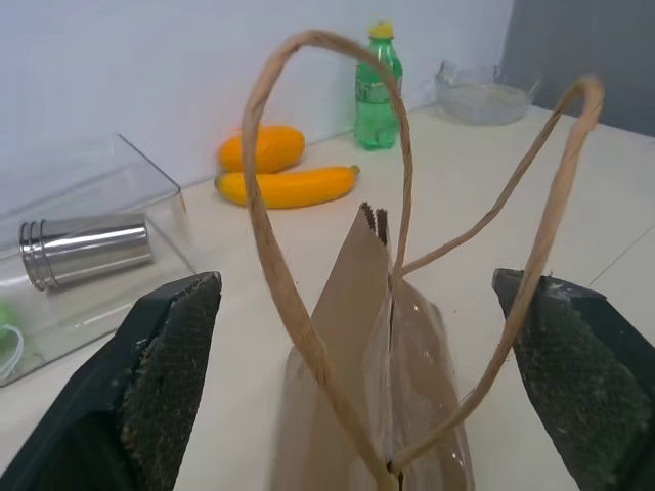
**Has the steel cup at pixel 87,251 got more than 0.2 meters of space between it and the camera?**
Yes

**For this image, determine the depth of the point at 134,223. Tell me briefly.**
That's 0.361 meters.

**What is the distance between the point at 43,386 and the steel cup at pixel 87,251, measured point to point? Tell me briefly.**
I get 0.114 meters.

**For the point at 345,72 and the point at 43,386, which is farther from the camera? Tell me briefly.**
The point at 345,72 sits farther back.

